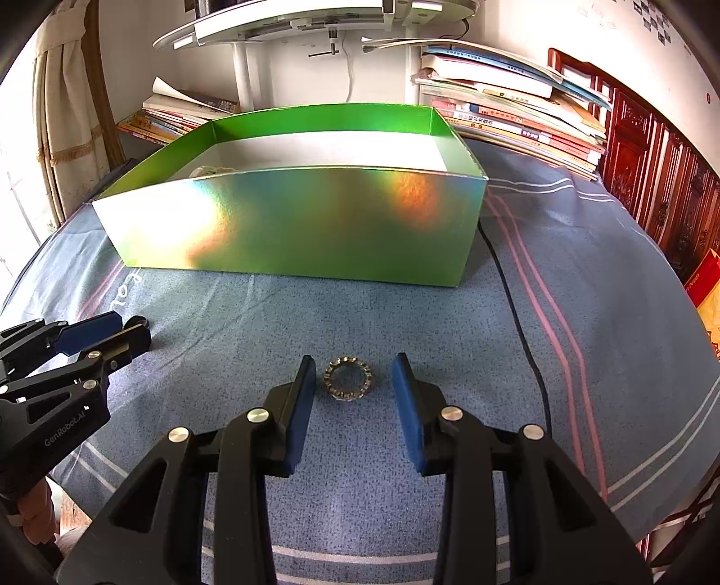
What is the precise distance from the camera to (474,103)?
0.952 feet

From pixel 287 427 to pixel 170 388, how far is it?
95 millimetres

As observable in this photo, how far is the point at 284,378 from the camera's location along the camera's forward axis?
0.128m

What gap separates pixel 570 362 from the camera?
0.399 feet

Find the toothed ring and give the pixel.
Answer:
[348, 377]

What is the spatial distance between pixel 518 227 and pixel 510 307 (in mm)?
97

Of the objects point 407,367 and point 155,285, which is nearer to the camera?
point 407,367

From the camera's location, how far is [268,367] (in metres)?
0.132

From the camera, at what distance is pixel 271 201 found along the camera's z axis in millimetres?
132

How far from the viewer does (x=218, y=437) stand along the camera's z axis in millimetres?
69

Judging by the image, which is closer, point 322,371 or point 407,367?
point 407,367

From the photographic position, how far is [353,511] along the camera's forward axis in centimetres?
8.5

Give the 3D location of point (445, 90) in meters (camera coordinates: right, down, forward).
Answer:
(0.122, -0.276, 0.290)

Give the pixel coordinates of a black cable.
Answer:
[518,315]

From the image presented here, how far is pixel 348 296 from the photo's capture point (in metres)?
0.163

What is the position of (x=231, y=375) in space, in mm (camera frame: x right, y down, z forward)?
(-64, 43, 129)

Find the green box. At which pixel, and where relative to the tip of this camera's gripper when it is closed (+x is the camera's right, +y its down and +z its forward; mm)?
(293, 225), offset (-34, -72, 13)

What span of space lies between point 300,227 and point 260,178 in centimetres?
3.4

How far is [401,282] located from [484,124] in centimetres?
35.1

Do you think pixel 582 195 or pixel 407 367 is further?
pixel 582 195
